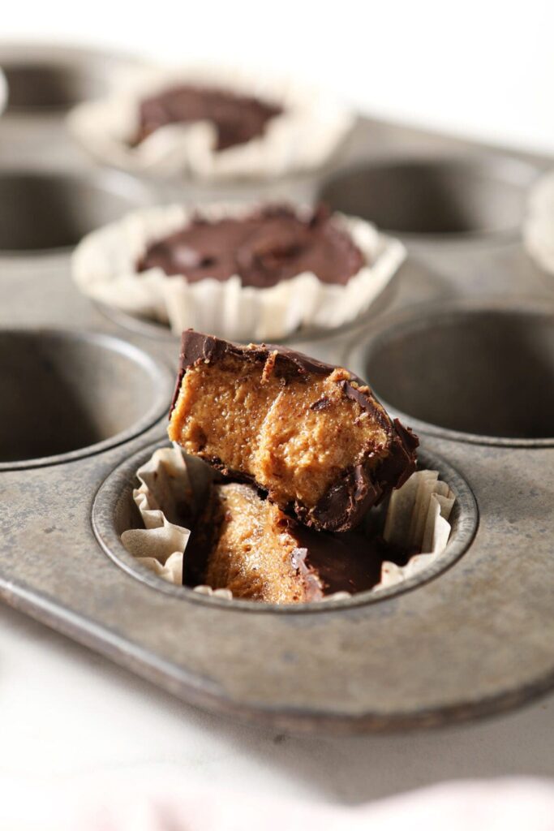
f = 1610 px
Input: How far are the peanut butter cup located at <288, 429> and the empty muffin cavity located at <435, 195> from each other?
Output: 22.0 cm
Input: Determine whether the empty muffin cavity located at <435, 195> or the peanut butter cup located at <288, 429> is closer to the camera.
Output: the peanut butter cup
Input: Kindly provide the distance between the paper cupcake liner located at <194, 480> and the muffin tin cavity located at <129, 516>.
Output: 1.7 cm
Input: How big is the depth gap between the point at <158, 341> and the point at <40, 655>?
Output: 7.5 cm
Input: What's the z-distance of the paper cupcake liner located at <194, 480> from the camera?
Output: 32.5 cm
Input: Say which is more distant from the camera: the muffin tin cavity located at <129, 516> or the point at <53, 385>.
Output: the point at <53, 385>
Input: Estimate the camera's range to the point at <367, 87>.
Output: 60.8 cm
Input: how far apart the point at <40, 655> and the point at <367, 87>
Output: 36.2 cm
